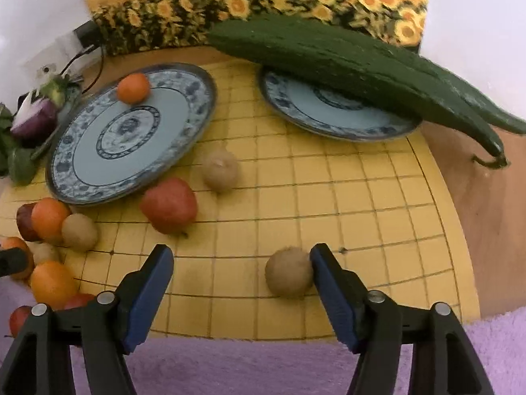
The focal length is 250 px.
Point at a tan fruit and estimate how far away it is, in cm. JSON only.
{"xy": [288, 272], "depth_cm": 10.4}
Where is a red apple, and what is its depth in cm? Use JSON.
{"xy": [169, 210], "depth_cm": 13.0}
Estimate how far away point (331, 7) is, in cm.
20.8
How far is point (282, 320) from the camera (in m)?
0.109
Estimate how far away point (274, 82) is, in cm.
20.6
